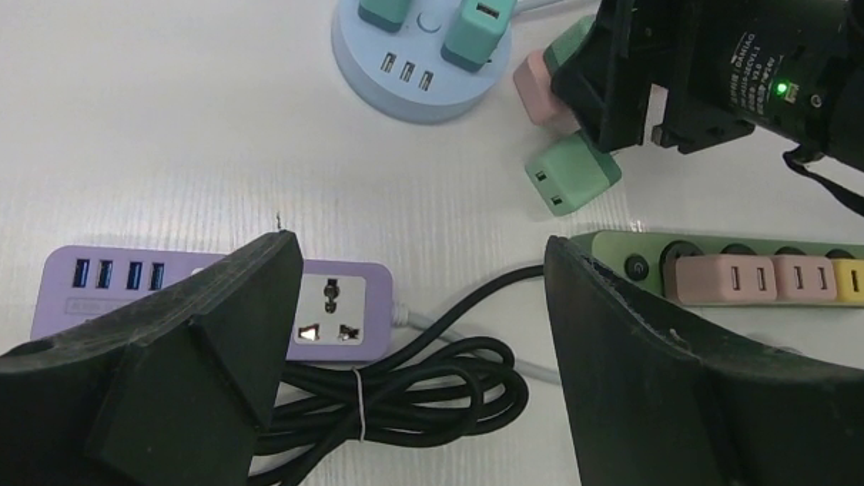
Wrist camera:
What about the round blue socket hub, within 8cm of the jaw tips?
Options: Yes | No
No
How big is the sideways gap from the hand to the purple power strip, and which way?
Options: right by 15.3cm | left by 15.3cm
left by 15.3cm
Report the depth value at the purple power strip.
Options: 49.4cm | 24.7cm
24.7cm
